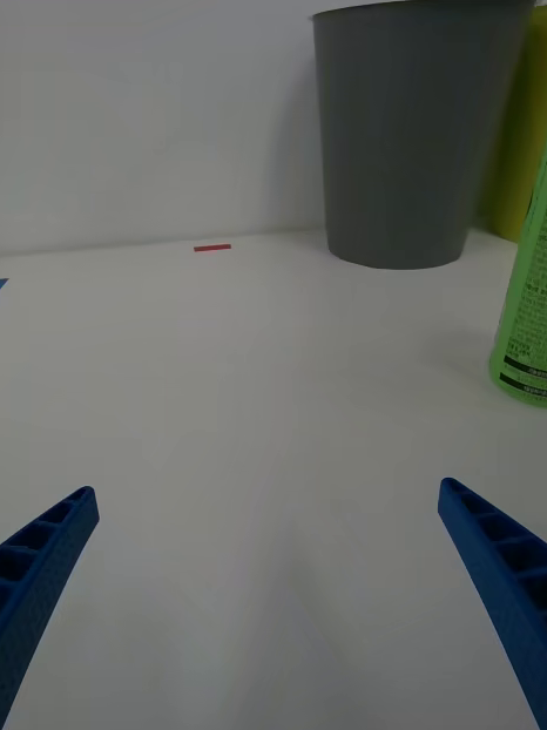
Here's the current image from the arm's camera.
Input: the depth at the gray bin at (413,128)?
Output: 16.1 inches.
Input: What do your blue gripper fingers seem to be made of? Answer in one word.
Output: Plastic
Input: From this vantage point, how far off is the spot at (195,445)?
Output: 10.2 inches.
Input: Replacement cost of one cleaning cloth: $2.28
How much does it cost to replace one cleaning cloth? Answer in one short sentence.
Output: Replacing one cleaning cloth costs $2.28.
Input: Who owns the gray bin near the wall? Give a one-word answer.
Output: Unknown
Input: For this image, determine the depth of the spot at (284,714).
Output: 5.6 inches.
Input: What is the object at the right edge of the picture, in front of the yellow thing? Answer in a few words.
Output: A green bottle with printed text
